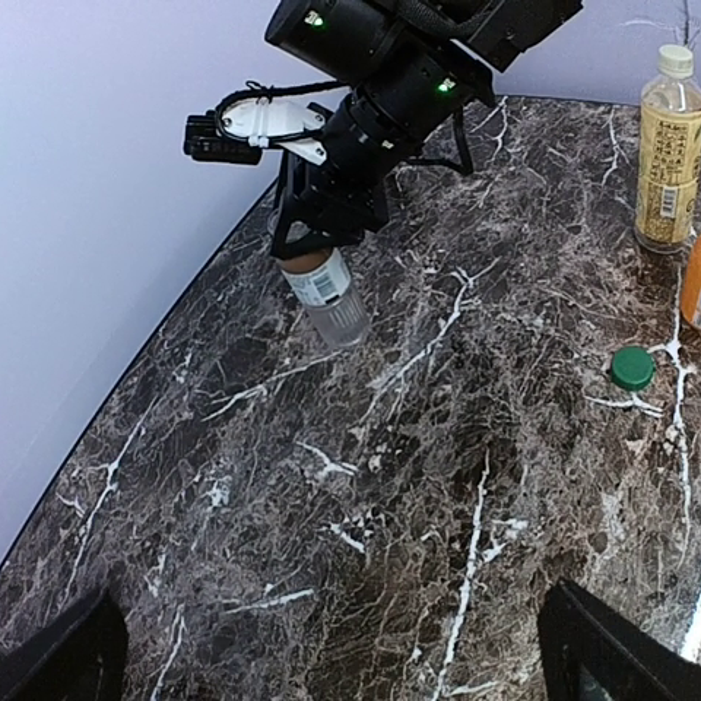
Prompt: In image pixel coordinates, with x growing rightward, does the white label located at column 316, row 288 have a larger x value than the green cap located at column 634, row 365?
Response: no

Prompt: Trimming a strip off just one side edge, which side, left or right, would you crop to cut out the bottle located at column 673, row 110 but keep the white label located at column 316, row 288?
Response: right

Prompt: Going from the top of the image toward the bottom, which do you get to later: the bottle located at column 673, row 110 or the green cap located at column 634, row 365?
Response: the green cap

